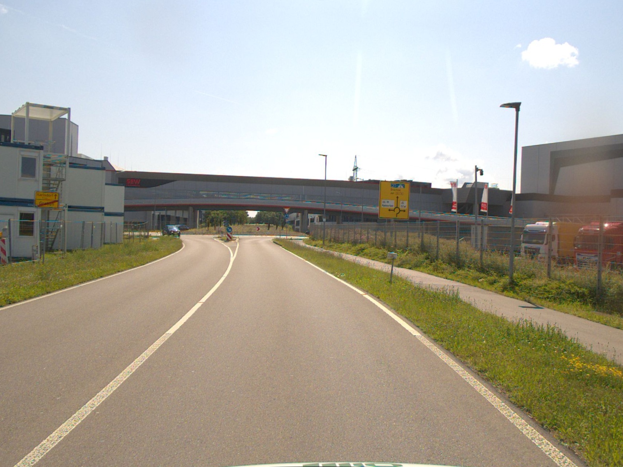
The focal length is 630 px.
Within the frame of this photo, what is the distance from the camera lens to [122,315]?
11.2 meters

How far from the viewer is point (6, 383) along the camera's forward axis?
20.7 ft

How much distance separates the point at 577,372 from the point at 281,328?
453 centimetres

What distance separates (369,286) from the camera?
53.3ft

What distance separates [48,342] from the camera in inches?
331

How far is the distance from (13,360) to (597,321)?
10.3 metres

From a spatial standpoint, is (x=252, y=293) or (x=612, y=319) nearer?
(x=612, y=319)

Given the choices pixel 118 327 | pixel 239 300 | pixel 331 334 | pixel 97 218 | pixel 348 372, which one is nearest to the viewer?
pixel 348 372

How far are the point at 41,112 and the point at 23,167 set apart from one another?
25.7 ft

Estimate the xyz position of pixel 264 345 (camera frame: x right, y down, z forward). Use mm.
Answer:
(-626, 1426, 8400)

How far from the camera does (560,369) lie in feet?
22.0

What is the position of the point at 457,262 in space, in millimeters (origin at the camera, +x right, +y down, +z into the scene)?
(5796, 1100, 24838)

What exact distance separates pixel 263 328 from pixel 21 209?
86.7 feet

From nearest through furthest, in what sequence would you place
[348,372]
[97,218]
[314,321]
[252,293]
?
[348,372]
[314,321]
[252,293]
[97,218]

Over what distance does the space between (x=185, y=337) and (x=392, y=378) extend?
11.5 feet

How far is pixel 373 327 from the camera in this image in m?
9.86

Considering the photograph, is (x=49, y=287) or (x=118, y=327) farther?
(x=49, y=287)

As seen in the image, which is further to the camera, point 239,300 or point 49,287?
point 49,287

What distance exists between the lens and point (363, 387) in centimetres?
620

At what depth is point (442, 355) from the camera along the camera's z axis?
775 centimetres

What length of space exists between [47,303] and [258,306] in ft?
14.3

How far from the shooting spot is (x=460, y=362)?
729 centimetres

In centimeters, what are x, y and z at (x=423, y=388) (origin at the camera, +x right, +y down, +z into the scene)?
(109, 144, 612)
